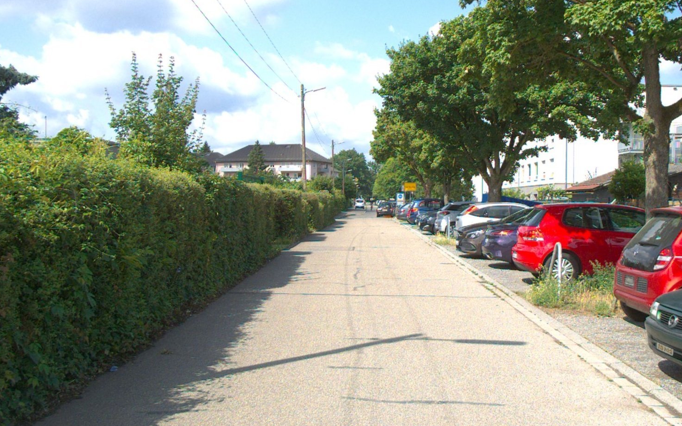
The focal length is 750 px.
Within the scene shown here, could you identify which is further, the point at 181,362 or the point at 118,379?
the point at 181,362

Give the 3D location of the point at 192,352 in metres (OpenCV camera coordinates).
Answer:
(-1.48, 1.33, 7.61)

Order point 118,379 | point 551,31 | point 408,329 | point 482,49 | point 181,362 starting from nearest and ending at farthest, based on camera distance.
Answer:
point 118,379, point 181,362, point 408,329, point 551,31, point 482,49

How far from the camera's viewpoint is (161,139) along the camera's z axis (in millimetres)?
12153

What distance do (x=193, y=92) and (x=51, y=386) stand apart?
27.3 feet

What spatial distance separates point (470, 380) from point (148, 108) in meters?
8.02

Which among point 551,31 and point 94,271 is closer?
point 94,271

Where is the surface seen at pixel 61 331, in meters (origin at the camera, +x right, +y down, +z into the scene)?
(-2.13, 0.87, 5.86)

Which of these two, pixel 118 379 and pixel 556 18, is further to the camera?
pixel 556 18

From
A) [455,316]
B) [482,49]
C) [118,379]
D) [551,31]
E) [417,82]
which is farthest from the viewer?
[417,82]

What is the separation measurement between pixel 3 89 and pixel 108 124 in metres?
20.3

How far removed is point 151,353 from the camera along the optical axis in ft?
24.4

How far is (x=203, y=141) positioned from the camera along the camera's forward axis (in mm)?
14844

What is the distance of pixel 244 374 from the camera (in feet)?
22.0

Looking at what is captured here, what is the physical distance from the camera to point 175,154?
1248cm

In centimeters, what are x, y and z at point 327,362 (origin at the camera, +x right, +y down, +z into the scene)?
(-13, 135, 712)

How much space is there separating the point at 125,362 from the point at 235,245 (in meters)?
6.91

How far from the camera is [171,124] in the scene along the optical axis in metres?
13.0

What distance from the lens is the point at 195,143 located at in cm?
1465

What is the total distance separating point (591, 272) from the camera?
1314 cm

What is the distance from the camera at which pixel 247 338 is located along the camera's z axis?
27.3 feet

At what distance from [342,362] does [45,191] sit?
301 cm

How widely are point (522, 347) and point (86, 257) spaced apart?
445 centimetres
